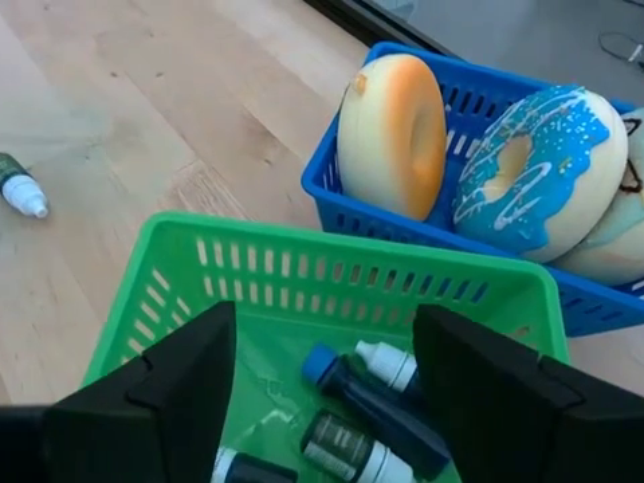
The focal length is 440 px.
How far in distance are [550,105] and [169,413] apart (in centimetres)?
18.9

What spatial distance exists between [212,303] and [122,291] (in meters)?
0.059

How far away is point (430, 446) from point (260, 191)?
15.4 cm

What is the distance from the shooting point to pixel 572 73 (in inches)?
68.15

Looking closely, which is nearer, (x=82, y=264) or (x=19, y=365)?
(x=19, y=365)

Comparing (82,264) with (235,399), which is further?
(82,264)

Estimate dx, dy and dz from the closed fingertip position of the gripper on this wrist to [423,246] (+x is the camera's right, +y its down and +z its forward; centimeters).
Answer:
(3.7, -1.8, 5.4)

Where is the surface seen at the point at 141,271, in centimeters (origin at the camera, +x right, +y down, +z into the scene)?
(-6.6, 1.1, 15.2)

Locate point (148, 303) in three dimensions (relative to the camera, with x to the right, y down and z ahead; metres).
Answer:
(-0.065, 0.023, 0.156)

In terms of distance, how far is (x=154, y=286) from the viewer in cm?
16.1

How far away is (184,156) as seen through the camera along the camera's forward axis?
0.257 m

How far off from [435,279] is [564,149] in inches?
2.70

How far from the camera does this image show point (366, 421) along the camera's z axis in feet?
0.565

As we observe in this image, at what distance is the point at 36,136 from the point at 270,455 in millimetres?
236

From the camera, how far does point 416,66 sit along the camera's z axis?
194 mm

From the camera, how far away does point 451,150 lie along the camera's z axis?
26.0 centimetres

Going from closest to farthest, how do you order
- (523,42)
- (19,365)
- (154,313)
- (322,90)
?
(154,313), (19,365), (322,90), (523,42)

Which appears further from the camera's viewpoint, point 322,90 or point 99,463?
point 322,90

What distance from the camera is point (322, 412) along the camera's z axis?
0.168 meters

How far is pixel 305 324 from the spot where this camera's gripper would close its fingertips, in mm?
94

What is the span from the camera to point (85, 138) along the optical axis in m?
0.258

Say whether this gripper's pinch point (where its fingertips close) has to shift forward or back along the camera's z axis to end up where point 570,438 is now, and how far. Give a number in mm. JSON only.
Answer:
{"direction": "back", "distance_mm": 51}

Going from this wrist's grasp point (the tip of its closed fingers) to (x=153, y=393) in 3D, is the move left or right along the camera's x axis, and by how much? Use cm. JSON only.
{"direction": "left", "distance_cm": 2.4}

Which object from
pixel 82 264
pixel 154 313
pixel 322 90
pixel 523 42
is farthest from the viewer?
pixel 523 42

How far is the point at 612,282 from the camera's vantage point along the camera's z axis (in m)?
0.185

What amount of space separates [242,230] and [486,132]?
0.466ft

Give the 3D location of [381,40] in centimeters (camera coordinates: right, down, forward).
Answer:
(4.2, -14.4, 31.6)
